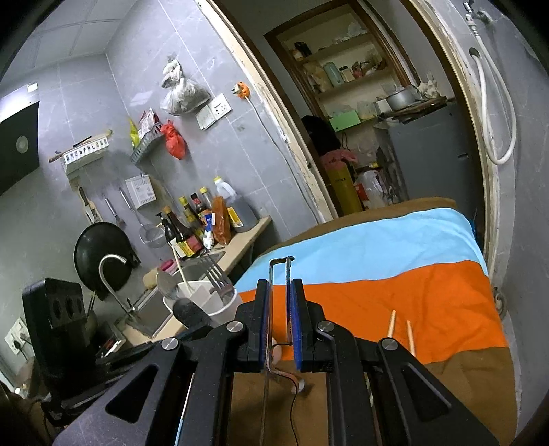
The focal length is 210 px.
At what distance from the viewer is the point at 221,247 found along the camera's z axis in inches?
33.98

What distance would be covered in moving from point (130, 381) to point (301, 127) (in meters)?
0.866

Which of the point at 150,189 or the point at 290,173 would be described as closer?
the point at 290,173

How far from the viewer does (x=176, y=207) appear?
1080 millimetres

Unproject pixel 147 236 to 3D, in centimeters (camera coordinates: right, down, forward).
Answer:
(-64.3, 2.6, 91.9)

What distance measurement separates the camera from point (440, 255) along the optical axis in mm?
261

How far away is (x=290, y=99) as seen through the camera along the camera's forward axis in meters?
1.647

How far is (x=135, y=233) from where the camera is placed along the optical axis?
0.869m

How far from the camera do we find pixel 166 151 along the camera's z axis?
36.44 inches

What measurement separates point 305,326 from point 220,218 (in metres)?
0.794

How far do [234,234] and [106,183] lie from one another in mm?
713

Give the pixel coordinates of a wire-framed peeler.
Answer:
(280,274)

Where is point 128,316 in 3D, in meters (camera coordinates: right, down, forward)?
(-0.614, 0.355, 0.665)

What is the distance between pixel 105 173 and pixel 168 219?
1.424ft

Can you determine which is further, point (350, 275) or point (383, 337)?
point (350, 275)

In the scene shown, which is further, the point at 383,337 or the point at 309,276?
the point at 309,276

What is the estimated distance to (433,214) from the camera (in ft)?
1.079

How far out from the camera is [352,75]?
1.397 meters
